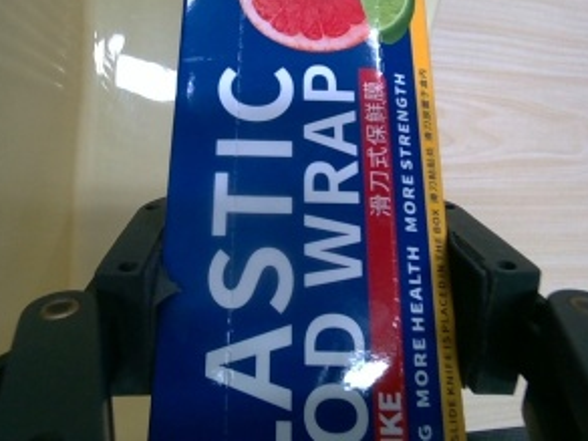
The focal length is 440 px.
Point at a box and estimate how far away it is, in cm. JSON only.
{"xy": [299, 220], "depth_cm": 8.4}
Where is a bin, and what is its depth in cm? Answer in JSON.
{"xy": [25, 109], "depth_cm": 18.7}
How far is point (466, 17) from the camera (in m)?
0.316
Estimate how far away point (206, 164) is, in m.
0.087
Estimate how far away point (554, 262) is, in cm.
35.9
